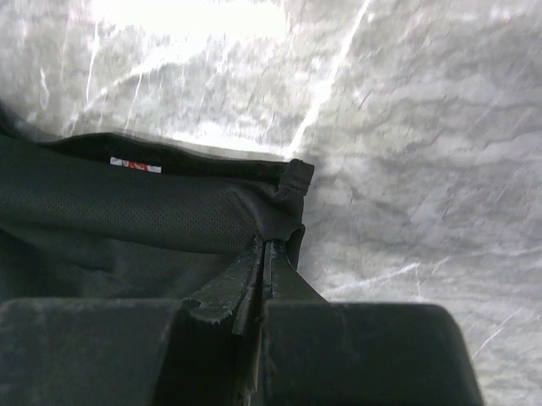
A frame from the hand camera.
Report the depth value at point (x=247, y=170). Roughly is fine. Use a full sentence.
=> The estimated depth of point (x=247, y=170) from the camera is 16cm.
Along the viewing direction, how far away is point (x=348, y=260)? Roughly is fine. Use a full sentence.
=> The distance between the lens and point (x=348, y=260) is 17cm.
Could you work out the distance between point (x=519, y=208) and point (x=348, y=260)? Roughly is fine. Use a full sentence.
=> As the crow flies, point (x=519, y=208) to point (x=348, y=260) is 8cm.
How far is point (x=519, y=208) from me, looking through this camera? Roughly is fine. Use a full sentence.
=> Point (x=519, y=208) has a depth from the camera of 15cm.
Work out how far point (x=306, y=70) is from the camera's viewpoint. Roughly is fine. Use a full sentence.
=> In this image, the depth of point (x=306, y=70) is roughly 14cm.
